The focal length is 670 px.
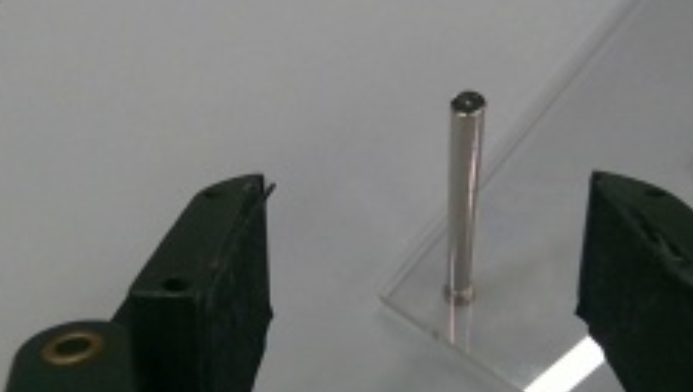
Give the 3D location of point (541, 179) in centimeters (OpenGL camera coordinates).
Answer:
(5.4, 0.5, -18.5)

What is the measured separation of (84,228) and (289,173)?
0.062m

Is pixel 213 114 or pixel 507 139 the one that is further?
pixel 213 114

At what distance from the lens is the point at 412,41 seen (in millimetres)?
226

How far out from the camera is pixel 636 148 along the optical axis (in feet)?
0.614

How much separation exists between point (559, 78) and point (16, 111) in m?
0.181

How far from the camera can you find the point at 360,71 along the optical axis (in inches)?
8.68

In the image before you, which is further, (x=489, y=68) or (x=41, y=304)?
(x=489, y=68)

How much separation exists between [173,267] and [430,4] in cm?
18.5

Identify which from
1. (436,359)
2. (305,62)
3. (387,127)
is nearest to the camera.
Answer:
(436,359)

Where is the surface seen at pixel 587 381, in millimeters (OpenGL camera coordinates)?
(55, -42, -150)

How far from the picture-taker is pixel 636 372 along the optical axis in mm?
86

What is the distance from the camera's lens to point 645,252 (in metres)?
0.083

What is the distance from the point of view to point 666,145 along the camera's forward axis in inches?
7.35

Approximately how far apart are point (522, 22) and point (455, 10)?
2.4 cm

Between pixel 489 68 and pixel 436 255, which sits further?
pixel 489 68

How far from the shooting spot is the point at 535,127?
196mm

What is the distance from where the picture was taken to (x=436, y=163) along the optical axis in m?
0.194

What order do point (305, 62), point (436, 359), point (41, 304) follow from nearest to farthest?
1. point (436, 359)
2. point (41, 304)
3. point (305, 62)

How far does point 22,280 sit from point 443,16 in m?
0.158

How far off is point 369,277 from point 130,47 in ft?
0.435

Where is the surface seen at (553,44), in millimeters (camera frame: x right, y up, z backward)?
(68, 50, -217)

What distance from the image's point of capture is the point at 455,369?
0.514ft
